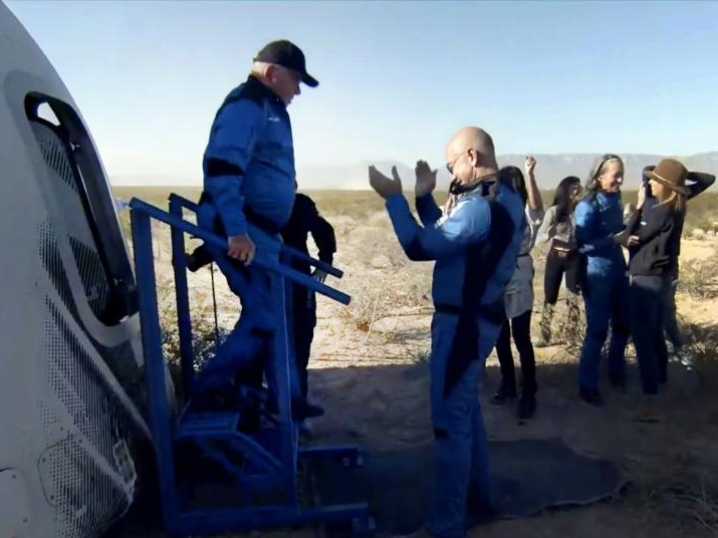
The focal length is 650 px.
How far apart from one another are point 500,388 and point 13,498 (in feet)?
13.0

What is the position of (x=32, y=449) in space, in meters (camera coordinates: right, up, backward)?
(-1.23, -0.68, -2.53)

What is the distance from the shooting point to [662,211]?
16.2 ft

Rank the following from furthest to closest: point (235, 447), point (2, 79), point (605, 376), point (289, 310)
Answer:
1. point (605, 376)
2. point (289, 310)
3. point (235, 447)
4. point (2, 79)

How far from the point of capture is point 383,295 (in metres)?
10.5

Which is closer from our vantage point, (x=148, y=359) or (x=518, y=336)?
(x=148, y=359)

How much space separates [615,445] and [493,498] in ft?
4.25

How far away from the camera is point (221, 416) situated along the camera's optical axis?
3541 millimetres

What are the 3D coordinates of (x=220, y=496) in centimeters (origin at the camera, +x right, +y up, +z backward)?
(-83, -136, -394)

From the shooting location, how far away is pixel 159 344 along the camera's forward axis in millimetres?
3241

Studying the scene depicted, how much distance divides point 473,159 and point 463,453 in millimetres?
1508

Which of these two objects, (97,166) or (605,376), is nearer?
(97,166)

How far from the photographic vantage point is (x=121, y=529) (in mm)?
3590

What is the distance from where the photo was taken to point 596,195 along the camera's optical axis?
5117 millimetres

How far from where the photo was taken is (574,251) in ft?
17.8

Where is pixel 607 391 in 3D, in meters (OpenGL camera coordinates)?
(2.20, -1.09, -5.63)

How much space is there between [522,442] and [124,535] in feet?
9.00

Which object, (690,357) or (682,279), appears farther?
(682,279)

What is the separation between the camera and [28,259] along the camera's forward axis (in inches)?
103

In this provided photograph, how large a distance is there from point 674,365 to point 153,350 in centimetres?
499

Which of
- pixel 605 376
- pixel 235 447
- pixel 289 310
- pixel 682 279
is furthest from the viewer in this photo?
pixel 682 279

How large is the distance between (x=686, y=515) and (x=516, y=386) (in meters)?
2.09

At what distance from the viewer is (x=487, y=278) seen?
316 centimetres
